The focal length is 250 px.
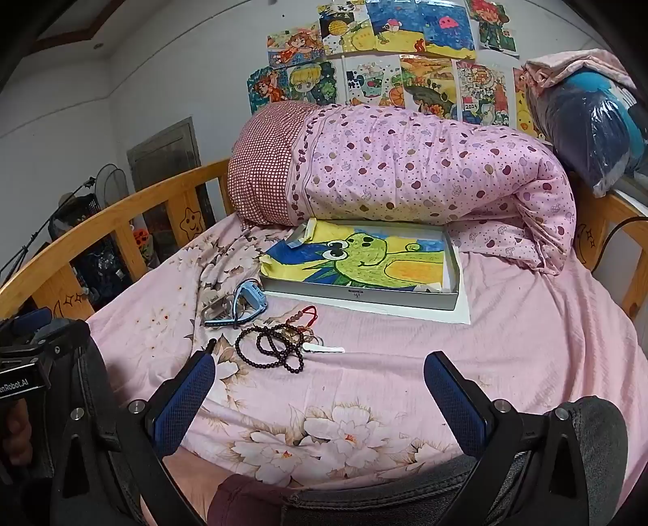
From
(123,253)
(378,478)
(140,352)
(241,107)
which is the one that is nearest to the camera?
(378,478)

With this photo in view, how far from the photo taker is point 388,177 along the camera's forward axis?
47.1 centimetres

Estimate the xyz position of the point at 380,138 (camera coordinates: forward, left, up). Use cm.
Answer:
(49.7, -14.1, 33.3)

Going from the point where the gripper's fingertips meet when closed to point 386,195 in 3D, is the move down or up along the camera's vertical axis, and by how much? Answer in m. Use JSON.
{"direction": "up", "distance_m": 0.213}

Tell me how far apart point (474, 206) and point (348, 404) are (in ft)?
1.438

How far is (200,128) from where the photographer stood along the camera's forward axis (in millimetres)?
1212

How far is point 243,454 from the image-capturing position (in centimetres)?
19.9

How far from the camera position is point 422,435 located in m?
0.204

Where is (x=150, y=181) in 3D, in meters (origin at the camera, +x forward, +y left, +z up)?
(1.543, 1.362, 0.809)

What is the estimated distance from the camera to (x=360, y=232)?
578 millimetres

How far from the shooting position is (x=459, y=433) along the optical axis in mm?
67

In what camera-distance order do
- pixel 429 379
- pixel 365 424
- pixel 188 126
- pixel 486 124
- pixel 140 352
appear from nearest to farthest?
pixel 429 379 < pixel 365 424 < pixel 140 352 < pixel 486 124 < pixel 188 126

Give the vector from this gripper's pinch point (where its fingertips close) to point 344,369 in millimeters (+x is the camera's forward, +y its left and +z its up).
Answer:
(162, -28, -71)

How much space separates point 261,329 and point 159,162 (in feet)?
5.969

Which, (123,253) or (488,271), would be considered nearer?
(488,271)

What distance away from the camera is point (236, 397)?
10.47 inches

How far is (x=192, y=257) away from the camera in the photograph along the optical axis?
21.58 inches

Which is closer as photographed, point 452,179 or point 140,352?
point 140,352

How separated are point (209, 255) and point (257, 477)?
51.4cm

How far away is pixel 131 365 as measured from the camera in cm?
30.5

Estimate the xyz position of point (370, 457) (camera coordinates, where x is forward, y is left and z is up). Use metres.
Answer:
(0.194, -0.049, -0.170)

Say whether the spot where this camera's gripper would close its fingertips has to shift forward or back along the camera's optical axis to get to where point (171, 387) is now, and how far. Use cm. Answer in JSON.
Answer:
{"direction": "back", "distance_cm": 5.7}

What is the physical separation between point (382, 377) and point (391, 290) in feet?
0.450

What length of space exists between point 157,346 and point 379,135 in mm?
632

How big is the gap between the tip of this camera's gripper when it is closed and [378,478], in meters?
0.148

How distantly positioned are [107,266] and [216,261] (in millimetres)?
1706

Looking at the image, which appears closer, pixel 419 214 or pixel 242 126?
pixel 419 214
